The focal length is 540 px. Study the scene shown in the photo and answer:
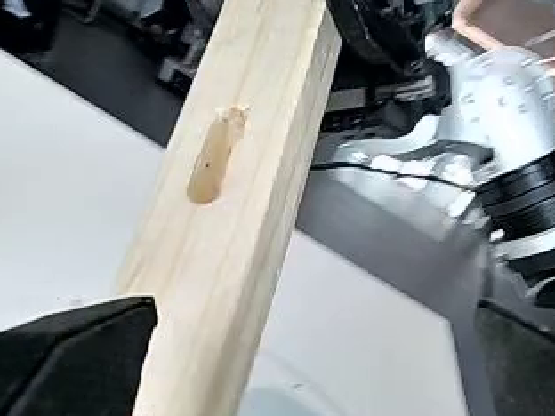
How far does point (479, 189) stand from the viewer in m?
0.323

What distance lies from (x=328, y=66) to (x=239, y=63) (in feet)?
0.115

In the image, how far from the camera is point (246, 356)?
16.6 cm

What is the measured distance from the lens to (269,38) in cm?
22.1

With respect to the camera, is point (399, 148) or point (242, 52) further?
point (399, 148)

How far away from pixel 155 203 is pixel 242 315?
0.172 ft

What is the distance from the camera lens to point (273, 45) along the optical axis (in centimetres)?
21.9

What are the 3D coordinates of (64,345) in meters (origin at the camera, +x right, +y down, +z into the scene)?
(-0.027, 0.018, 0.069)

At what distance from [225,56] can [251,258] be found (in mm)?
93

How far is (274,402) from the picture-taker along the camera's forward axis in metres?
0.353

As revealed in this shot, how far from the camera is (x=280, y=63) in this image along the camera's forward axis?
0.698 ft

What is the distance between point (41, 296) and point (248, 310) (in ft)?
0.719

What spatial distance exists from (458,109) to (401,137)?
0.043m

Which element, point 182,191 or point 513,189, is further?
point 513,189

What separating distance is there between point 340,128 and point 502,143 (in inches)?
4.07

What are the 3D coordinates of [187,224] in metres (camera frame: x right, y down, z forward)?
(-0.030, 0.006, 0.184)

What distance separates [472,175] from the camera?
327 millimetres

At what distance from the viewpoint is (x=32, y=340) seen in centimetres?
6.9

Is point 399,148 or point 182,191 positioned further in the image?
point 399,148

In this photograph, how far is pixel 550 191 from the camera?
0.306 meters

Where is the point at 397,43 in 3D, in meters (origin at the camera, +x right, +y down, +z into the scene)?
(0.054, -0.072, 0.248)
